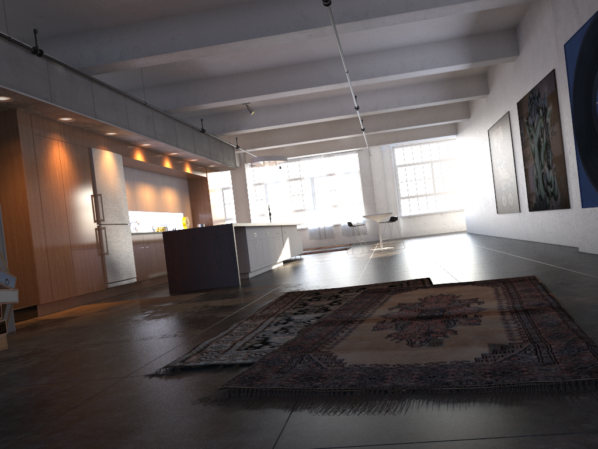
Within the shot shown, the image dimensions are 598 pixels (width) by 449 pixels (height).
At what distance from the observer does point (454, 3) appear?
6.88 metres

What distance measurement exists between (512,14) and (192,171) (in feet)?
25.6

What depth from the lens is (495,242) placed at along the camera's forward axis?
1112 cm

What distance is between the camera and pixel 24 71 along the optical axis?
245 inches

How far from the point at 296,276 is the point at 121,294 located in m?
3.07

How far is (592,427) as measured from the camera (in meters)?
1.58

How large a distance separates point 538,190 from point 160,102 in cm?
750

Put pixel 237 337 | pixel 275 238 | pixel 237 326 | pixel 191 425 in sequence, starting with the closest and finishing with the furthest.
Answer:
pixel 191 425, pixel 237 337, pixel 237 326, pixel 275 238

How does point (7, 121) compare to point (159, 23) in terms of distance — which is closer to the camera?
point (7, 121)

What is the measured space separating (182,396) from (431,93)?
1152cm

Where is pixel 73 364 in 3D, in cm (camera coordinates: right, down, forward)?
(-165, 85, 344)

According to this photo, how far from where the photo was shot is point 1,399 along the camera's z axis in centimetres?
274

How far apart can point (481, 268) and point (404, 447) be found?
5.10m

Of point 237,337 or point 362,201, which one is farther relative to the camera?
point 362,201

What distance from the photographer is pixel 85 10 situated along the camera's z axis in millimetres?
6901

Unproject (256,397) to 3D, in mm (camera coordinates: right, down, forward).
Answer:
(-283, 707, 2258)

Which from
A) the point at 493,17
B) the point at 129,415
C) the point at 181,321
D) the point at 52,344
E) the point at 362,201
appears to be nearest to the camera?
the point at 129,415

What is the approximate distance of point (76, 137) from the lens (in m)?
7.98

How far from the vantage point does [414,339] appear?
2859 millimetres

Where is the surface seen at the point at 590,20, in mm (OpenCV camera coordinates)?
(3021, -2414, 5811)

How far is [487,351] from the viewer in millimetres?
2440

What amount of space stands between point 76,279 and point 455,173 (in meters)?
16.6

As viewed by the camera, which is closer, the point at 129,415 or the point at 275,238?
the point at 129,415
